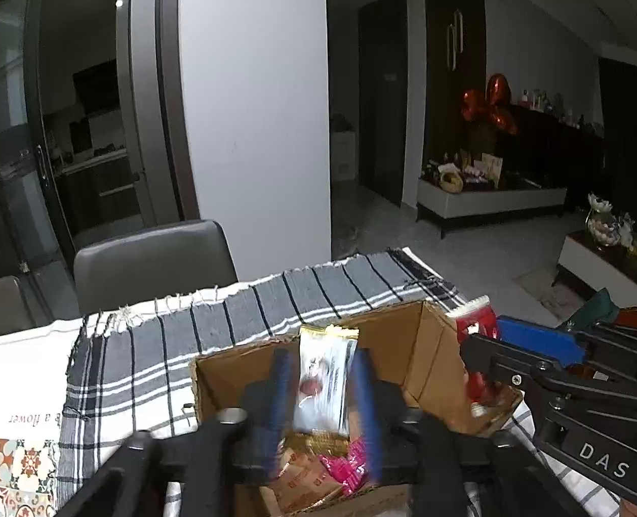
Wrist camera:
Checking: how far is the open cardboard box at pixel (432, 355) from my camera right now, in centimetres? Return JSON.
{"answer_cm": 30.1}

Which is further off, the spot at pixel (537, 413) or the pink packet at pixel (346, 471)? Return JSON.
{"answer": "pink packet at pixel (346, 471)"}

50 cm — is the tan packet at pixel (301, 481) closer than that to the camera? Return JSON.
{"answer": true}

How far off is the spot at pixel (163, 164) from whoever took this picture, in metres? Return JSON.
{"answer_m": 1.197}

